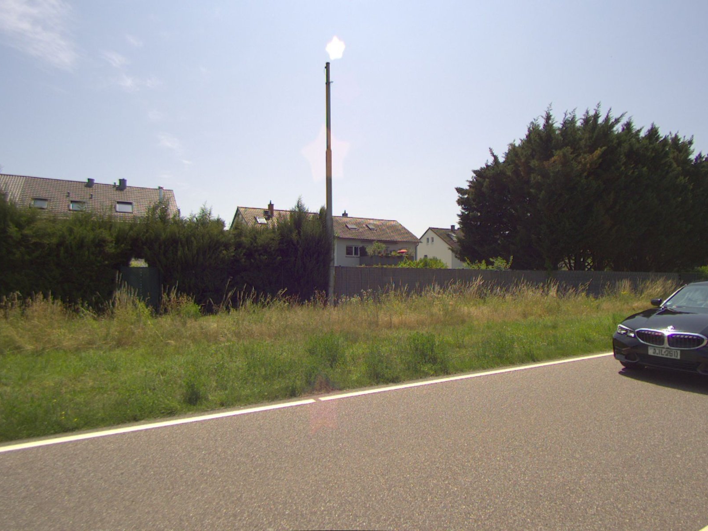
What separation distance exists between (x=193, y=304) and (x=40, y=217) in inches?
237

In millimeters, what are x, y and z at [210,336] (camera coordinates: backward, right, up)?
(-8645, -2886, -1368)

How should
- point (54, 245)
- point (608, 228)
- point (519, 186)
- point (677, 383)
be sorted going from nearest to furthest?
1. point (677, 383)
2. point (54, 245)
3. point (608, 228)
4. point (519, 186)

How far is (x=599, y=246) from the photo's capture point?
2570 centimetres

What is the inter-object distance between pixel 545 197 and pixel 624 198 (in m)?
4.14

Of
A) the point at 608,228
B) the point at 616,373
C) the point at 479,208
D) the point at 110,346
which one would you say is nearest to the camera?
the point at 616,373

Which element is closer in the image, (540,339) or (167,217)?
(540,339)

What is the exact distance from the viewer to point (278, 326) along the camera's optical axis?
959 cm

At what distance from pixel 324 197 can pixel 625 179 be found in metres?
17.0

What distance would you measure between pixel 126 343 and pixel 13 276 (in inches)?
322

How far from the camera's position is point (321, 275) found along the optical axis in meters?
18.2

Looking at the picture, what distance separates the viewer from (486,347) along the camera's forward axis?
25.8 ft

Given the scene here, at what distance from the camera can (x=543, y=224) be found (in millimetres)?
25316

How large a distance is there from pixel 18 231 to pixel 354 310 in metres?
10.8

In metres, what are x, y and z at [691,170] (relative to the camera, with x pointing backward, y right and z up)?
(-29.30, 22.14, 5.97)

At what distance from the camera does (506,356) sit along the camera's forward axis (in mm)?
7595

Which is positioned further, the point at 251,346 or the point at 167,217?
the point at 167,217

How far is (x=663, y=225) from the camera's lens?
88.0 feet

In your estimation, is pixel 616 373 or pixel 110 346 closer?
pixel 616 373

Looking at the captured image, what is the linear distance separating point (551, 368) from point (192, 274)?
41.6 ft

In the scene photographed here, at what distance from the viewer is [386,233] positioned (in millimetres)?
55267

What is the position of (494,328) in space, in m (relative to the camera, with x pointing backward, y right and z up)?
(-10.31, 3.28, -1.41)

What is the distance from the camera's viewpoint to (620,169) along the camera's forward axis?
24204mm
